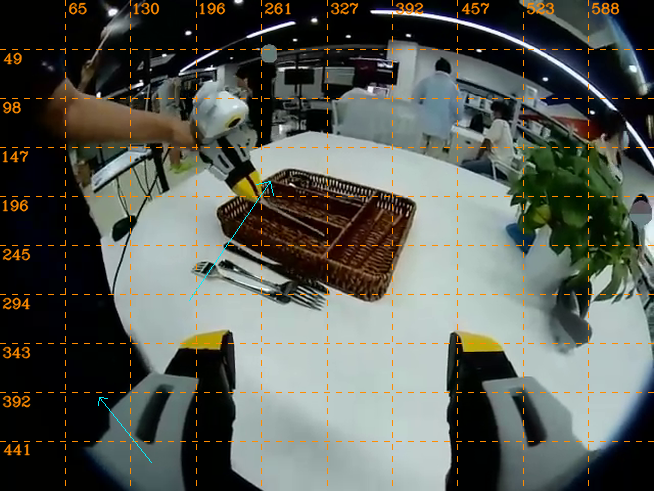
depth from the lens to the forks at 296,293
12.0 inches
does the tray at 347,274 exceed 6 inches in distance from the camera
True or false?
true
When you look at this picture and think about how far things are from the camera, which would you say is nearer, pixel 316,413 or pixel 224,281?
pixel 316,413
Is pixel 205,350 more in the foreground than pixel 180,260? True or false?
true
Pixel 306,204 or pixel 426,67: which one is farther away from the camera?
pixel 426,67
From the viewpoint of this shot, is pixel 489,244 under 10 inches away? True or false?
false
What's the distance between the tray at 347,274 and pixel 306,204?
9.7 inches
